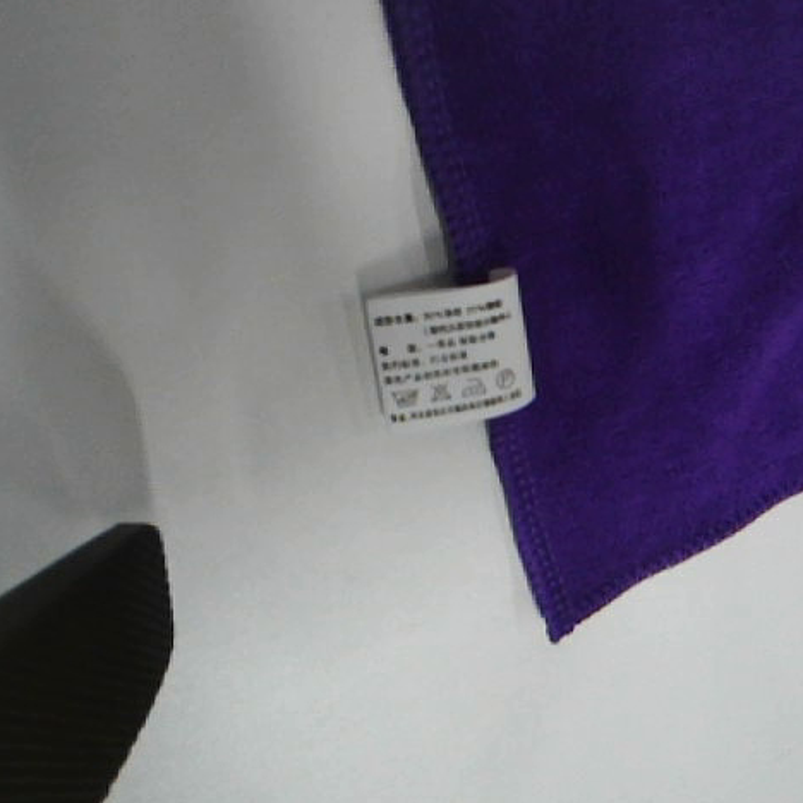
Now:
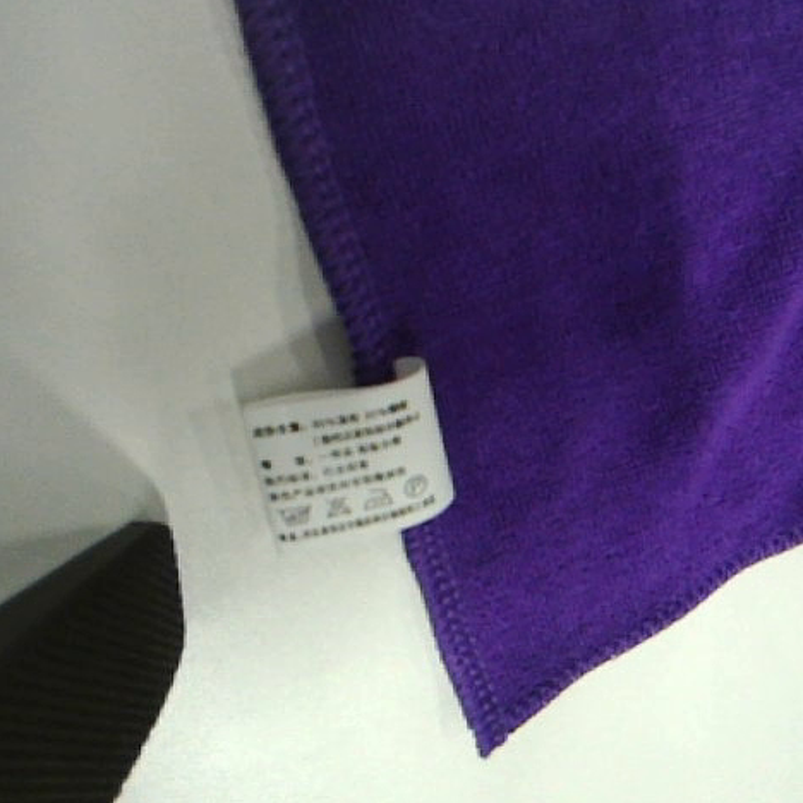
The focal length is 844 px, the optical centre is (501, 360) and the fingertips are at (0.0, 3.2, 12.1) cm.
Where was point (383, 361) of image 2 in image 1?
[480, 269]
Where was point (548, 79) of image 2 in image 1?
[622, 33]
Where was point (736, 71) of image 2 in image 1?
[783, 36]
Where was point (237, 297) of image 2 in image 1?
[364, 208]
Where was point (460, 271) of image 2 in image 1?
[545, 196]
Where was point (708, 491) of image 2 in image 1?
[756, 420]
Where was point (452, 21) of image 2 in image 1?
out of view
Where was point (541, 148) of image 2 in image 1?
[614, 93]
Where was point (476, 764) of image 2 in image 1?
[544, 651]
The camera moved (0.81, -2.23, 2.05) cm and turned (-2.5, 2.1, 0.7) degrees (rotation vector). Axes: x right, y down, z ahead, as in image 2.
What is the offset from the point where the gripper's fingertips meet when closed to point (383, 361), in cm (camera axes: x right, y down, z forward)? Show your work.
Same point in image 1: (480, 269)
Lens distortion: small
Without the rotation = (480, 269) rotated by (2.5, -2.1, -0.7) degrees = (447, 232)
Disparity in y = 232 − 361 = -129 px
Pixels from centre = 232 − 360 = -128 px
Depth = (focal length × move down − pixels from centre × move ahead) ÷ disparity = (844 × (-2.23) − (-128) × 2.05) ÷ (-129) = (-1882.12 − (-262.4)) ÷ (-129) = -1619.72 ÷ (-129) = 12.6 cm
Right of the camera = (x − centre x) × depth ÷ focal length = (383 − 501) × 12.6 ÷ 844 = -1.8 cm
Down from the camera = (y − centre y) × depth ÷ focal length = (361 − 360) × 12.6 ÷ 844 = 0.0 cm
Offset = (right, down, depth) − fingertips = (-1.8, 0.0, 12.6) − (0.0, 3.2, 12.1) = (-1.8, -3.2, 0.5) cm
Between the fingers? no
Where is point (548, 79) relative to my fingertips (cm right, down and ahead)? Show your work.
Same point in image 1: (622, 33)
Lens distortion: small
Without the rotation = (622, 33) rotated by (2.5, -2.1, -0.7) degrees = (588, -10)
Disparity in y = -10 − 79 = -89 px
Pixels from centre = -10 − 360 = -370 px
Depth = (focal length × move down − pixels from centre × move ahead) ÷ disparity = (844 × (-2.23) − (-370) × 2.05) ÷ (-89) = (-1882.12 − (-758.5)) ÷ (-89) = -1123.62 ÷ (-89) = 12.6 cm
Right of the camera = (x − centre x) × depth ÷ focal length = (548 − 501) × 12.6 ÷ 844 = 0.7 cm
Down from the camera = (y − centre y) × depth ÷ focal length = (79 − 360) × 12.6 ÷ 844 = -4.2 cm
Offset = (right, down, depth) − fingertips = (0.7, -4.2, 12.6) − (0.0, 3.2, 12.1) = (0.7, -7.4, 0.5) cm
Between the fingers? no
